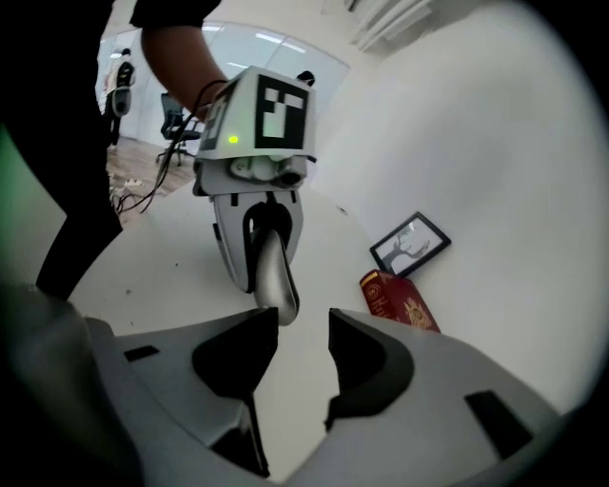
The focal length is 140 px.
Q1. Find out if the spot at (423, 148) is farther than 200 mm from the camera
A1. Yes.

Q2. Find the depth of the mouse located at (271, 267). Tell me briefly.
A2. Somewhere near 131 mm.

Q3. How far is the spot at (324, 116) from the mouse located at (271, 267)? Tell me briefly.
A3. Roughly 2546 mm.

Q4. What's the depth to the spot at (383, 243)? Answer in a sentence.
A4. I'd estimate 439 mm.

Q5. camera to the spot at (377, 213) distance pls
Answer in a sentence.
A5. It's about 563 mm away.

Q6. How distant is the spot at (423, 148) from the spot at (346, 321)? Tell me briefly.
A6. Straight line: 676 mm.

